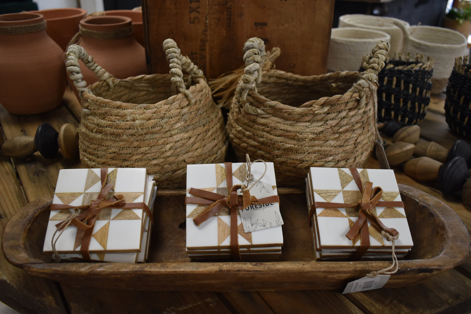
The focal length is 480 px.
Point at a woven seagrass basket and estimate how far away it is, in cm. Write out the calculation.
Position in the image: (303, 115)
Endpoints: (227, 119), (375, 112)
Size in pixels = sqrt((375 - 227)**2 + (119 - 112)**2) = 148 px
Real size ~ 19.3 cm
Depth = focal length * real size / size in pixels = 480 * 19.3 / 148 = 62.6 cm
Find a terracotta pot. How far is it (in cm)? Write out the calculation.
Position in the image: (111, 48)
Endpoints: (84, 19), (135, 75)
Size in pixels = sqrt((135 - 84)**2 + (75 - 19)**2) = 76 px
Real size ~ 13.0 cm
Depth = focal length * real size / size in pixels = 480 * 13.0 / 76 = 82.1 cm
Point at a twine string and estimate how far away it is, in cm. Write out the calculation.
Position in the image: (62, 231)
Endpoints: (52, 258), (74, 208)
Size in pixels = sqrt((74 - 52)**2 + (258 - 208)**2) = 55 px
Real size ~ 6.0 cm
Depth = focal length * real size / size in pixels = 480 * 6.0 / 55 = 52.4 cm
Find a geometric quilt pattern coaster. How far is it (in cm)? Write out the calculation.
Position in the image: (107, 219)
Endpoints: (47, 228), (151, 193)
Size in pixels = sqrt((151 - 47)**2 + (228 - 193)**2) = 110 px
Real size ~ 12.7 cm
Depth = focal length * real size / size in pixels = 480 * 12.7 / 110 = 55.4 cm
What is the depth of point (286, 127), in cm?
60.6
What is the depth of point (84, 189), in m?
0.568
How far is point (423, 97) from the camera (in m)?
0.836
